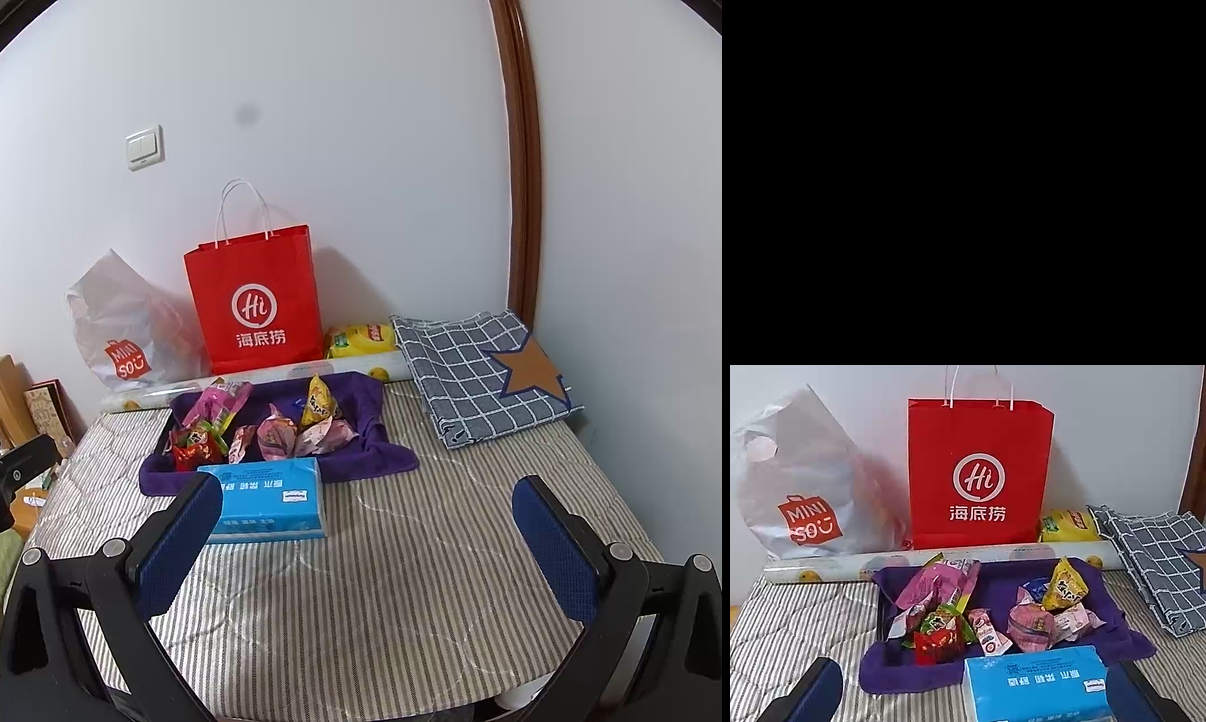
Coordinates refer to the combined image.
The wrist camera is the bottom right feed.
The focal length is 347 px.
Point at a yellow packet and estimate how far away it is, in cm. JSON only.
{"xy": [1063, 590], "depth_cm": 47.6}
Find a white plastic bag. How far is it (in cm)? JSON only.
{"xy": [800, 490], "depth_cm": 46.6}
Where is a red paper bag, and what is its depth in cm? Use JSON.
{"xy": [979, 473], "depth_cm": 54.8}
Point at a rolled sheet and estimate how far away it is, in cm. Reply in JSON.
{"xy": [823, 567], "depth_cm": 52.7}
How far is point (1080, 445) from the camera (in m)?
0.675
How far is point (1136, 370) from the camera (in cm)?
59.4
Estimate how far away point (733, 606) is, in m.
0.738
